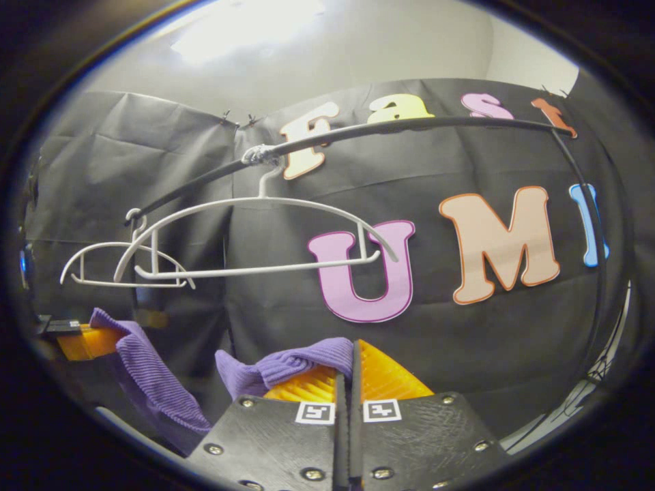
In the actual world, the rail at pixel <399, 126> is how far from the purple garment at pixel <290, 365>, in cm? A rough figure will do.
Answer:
approximately 30 centimetres
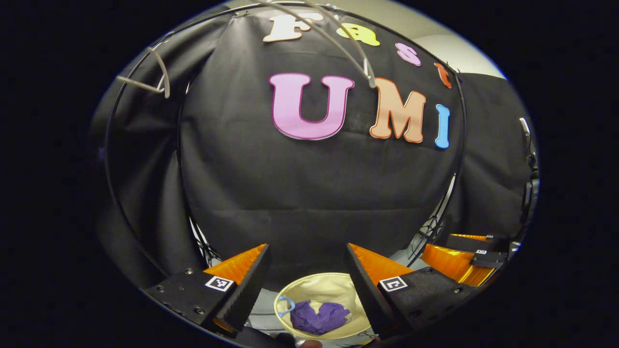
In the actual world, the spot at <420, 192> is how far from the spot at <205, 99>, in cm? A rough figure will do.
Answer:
approximately 106 centimetres
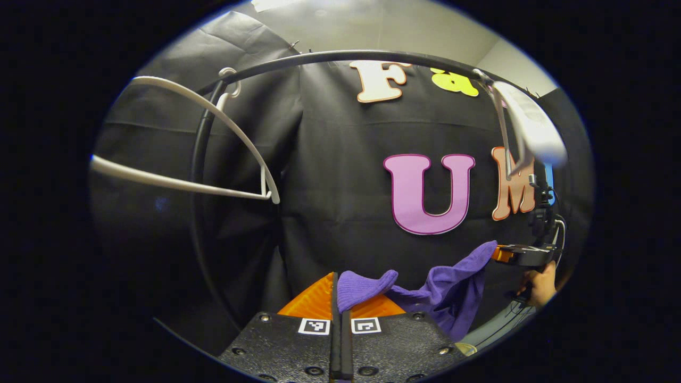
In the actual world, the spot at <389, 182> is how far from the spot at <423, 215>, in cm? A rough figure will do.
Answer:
approximately 15 centimetres
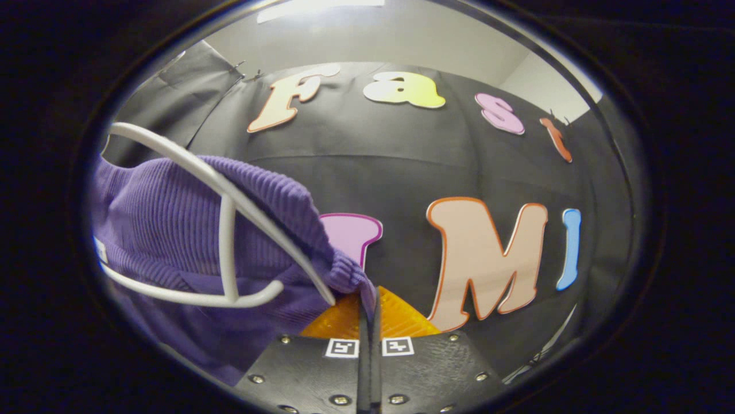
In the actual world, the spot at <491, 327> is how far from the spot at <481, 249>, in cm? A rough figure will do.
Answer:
approximately 20 centimetres
